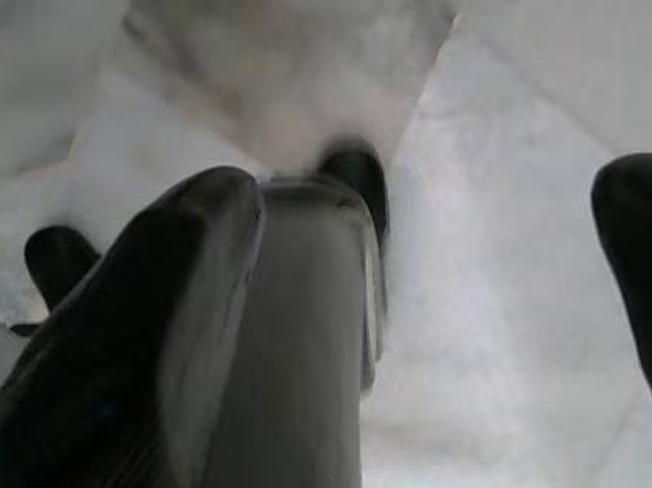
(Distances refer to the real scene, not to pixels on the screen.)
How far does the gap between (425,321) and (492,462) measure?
0.16m

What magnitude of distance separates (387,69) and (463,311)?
0.25 metres

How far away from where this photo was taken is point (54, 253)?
63.4 centimetres

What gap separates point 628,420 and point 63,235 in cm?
59.3

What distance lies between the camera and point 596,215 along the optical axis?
0.10m

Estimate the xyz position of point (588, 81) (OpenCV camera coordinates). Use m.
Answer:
(0.253, -0.156, 0.570)

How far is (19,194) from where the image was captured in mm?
652

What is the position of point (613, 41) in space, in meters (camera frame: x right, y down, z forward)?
(0.275, -0.193, 0.563)

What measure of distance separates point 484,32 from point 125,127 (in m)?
0.37

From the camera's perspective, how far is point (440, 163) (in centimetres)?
59.7

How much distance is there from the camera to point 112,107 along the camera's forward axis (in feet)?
2.06

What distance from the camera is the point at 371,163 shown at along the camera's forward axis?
593mm

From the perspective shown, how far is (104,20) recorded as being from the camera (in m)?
0.62

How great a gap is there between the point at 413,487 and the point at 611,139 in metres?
0.40

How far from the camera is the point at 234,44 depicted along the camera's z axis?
604 mm

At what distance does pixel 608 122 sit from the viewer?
0.57 metres

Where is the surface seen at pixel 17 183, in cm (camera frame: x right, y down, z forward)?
(-31.3, -6.2, 65.0)

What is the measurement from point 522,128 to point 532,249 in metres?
0.12
